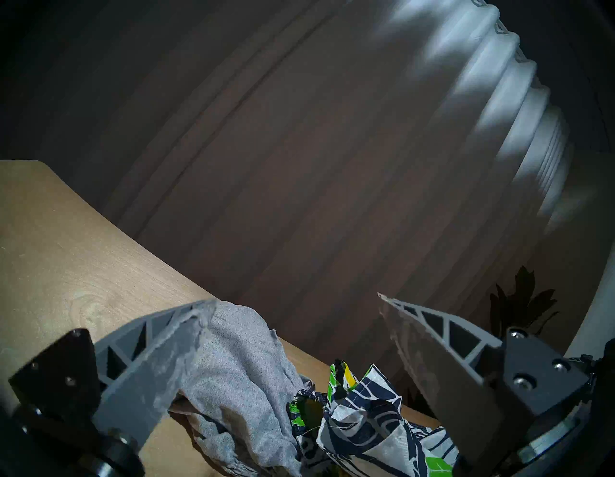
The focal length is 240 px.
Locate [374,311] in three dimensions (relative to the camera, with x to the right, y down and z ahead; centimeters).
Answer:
(34.3, 36.1, 110.8)

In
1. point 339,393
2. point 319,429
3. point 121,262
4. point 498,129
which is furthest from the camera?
point 498,129

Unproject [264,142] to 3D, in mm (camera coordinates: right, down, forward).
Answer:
(-146, -355, 859)

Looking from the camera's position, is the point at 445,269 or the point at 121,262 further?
the point at 445,269

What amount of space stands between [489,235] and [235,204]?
1.327 meters

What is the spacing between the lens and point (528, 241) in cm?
129.1

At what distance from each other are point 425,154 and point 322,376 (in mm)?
1022

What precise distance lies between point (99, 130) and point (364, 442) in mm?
1089

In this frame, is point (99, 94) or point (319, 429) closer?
point (319, 429)

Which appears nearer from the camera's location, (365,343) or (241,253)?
(241,253)

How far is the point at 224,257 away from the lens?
90.9 cm

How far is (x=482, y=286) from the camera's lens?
1.233 meters

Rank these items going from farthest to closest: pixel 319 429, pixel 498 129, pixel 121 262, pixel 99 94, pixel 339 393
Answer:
pixel 498 129 → pixel 99 94 → pixel 121 262 → pixel 339 393 → pixel 319 429

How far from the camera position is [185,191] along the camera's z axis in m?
0.825

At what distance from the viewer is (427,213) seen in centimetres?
106.6

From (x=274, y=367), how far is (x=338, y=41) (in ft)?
3.666

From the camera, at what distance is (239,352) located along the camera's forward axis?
252 millimetres

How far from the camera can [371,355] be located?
45.76 inches

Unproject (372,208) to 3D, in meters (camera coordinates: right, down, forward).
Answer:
(0.302, -0.127, 1.007)

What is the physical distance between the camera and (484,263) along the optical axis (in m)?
1.200

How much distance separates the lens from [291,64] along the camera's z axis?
2.695 feet

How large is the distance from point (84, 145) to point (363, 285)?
1.254 metres

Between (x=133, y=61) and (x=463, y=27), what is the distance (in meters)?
1.584
